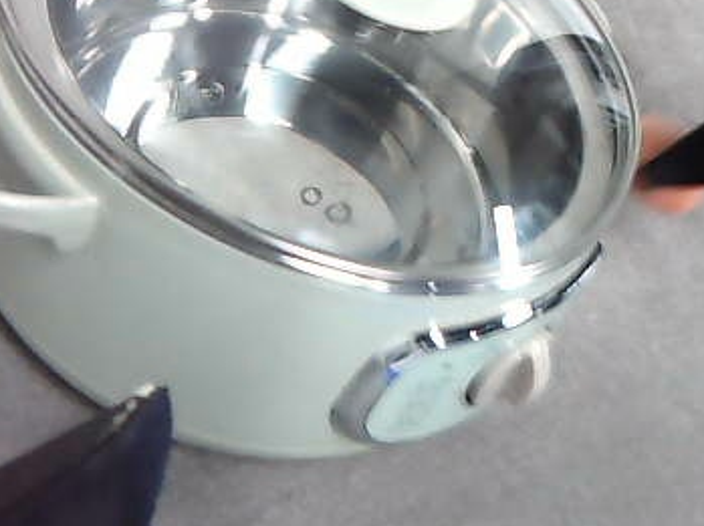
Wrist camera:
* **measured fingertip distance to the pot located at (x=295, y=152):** 35cm.
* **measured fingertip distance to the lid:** 32cm.
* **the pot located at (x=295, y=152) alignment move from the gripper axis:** Left 9cm / down 5cm.
